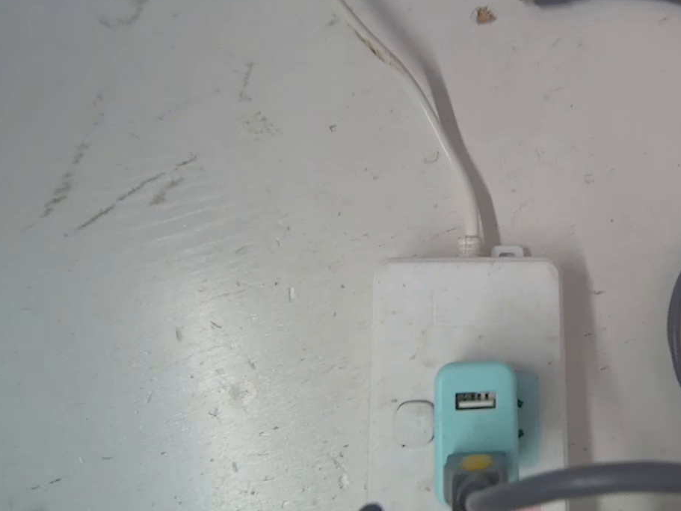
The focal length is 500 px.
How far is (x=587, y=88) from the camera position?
0.234 metres

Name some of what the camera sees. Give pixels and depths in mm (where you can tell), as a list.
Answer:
- white power strip (466, 304): 203 mm
- USB plug (476, 476)
- teal adapter (476, 419): 167 mm

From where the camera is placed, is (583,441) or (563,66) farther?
(563,66)

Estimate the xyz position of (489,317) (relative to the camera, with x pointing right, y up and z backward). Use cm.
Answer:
(6.1, -2.4, -20.0)

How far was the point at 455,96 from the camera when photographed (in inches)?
9.72

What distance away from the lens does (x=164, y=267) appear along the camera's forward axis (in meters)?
0.260

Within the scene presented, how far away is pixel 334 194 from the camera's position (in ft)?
0.821

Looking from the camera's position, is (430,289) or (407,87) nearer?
(430,289)

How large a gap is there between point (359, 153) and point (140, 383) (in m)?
0.132

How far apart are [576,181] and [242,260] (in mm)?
162

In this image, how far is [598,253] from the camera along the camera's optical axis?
220mm

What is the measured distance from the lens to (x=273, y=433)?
23.9cm

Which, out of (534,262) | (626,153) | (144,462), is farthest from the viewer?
(144,462)

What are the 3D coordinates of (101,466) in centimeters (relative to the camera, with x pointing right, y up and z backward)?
(-9.1, -8.1, -25.2)

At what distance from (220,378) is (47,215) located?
0.103 metres

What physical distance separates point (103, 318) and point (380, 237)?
0.122 metres

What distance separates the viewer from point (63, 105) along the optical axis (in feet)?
0.928

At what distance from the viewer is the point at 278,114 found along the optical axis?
26.2cm
